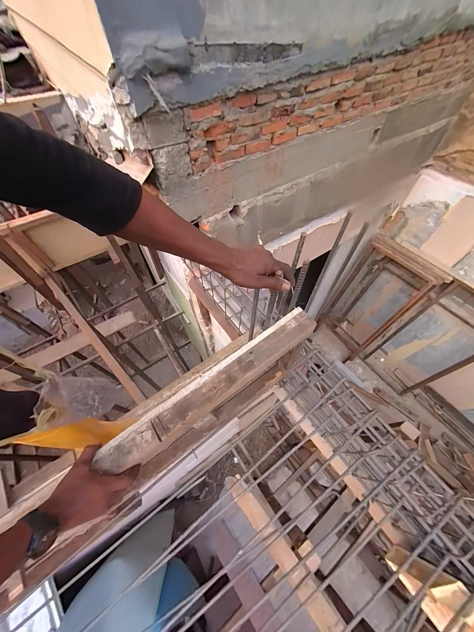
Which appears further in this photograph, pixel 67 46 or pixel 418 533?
pixel 67 46

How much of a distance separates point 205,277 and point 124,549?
219.0 cm

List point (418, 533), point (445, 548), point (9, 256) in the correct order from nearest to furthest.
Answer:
point (445, 548) → point (418, 533) → point (9, 256)

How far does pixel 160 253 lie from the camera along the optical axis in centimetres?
202.0

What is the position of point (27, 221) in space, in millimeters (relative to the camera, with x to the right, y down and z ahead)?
(-1310, -590, 1403)

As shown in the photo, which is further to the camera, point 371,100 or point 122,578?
point 122,578

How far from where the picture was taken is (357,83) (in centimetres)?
125.9

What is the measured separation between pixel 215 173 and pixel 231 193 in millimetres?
172

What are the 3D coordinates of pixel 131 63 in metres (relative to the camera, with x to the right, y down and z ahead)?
(-0.338, -0.809, 0.719)

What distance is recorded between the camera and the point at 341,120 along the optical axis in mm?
1372

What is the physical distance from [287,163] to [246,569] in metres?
2.947

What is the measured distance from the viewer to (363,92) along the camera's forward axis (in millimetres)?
1315

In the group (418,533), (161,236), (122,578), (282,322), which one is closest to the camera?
(161,236)

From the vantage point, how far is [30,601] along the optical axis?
52.64 inches

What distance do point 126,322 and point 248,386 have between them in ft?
7.338

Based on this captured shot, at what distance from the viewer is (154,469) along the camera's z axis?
2.338ft

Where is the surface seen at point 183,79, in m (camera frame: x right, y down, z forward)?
(-0.195, -0.859, 0.815)

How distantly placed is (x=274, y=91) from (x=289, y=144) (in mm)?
305

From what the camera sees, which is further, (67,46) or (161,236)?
(67,46)

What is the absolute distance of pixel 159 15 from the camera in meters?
0.705

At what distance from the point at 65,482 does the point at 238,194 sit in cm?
142.6

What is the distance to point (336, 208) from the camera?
1848 millimetres

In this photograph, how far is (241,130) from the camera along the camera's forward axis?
1.107 m
